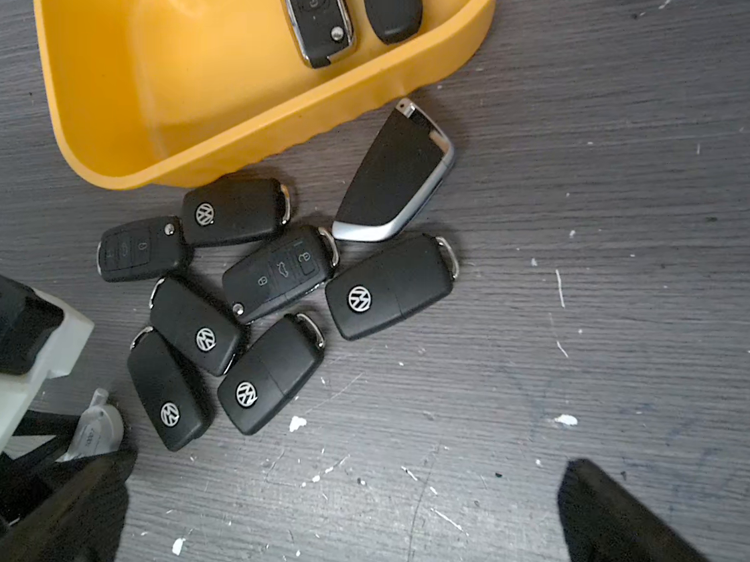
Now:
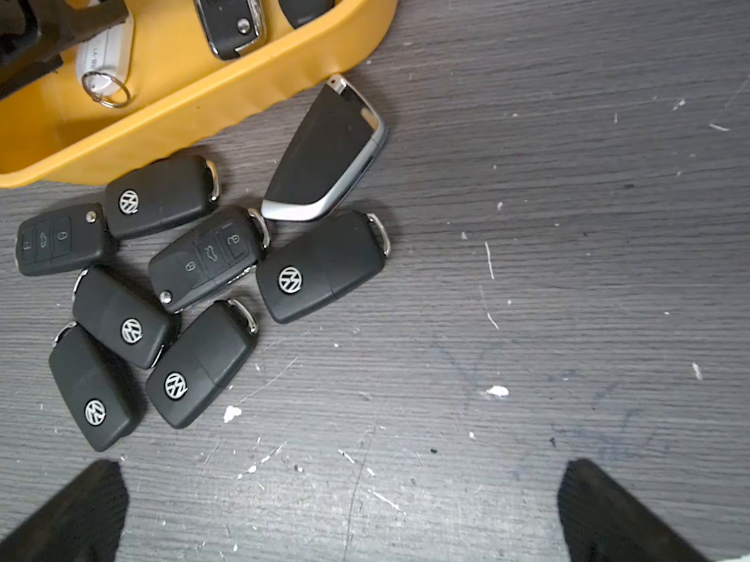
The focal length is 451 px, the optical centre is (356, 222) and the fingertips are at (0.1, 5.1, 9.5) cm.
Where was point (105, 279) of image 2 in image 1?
[181, 289]
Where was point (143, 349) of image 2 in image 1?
[216, 357]
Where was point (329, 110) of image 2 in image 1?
[399, 133]
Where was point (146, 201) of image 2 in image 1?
[221, 215]
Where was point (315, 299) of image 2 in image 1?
[383, 319]
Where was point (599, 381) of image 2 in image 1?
[675, 417]
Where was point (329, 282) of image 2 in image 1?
[397, 303]
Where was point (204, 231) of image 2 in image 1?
[276, 248]
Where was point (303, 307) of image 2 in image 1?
[371, 326]
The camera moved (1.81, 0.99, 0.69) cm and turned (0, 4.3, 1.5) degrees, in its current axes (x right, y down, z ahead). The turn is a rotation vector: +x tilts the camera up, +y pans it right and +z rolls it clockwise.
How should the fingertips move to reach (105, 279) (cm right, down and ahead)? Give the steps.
Same point in image 1: (181, 289)
Lens distortion: small
With the camera's turn undone = (181, 289) rotated by (0, -4.3, -1.5) degrees = (143, 296)
Shift in x = 143 - 105 = 38 px
Pixels from centre = 143 - 356 = -213 px
Depth = (focal length · move right - pixels from centre · move ahead) / shift = (451 · 1.81 - (-213) · 0.69) / 38 = (816.31 - (-146.97)) / 38 = 963.28 / 38 = 25.3 cm
Right of the camera ≈ -14.1 cm
Down from the camera ≈ 3.0 cm
From the fingertips = (right, down, depth) - fingertips = (-14.1, 3.0, 25.3) - (0.1, 5.1, 9.5) = (-14.2, -2.1, 15.8) cm
If I closed now, would that point be between the fingertips? no
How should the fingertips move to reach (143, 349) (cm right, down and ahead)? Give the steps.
Same point in image 1: (216, 357)
Lens distortion: small
With the camera's turn undone = (216, 357) rotated by (0, -4.3, -1.5) degrees = (182, 365)
Shift in x = 182 - 143 = 39 px
Pixels from centre = 182 - 356 = -174 px
Depth = (focal length · move right - pixels from centre · move ahead) / shift = (451 · 1.81 - (-174) · 0.69) / 39 = (816.31 - (-120.06)) / 39 = 936.37 / 39 = 24.0 cm
Right of the camera ≈ -11.3 cm
Down from the camera ≈ 6.3 cm
From the fingertips = (right, down, depth) - fingertips = (-11.3, 6.3, 24.0) - (0.1, 5.1, 9.5) = (-11.4, 1.2, 14.5) cm
If I closed now, would that point be between the fingertips? no
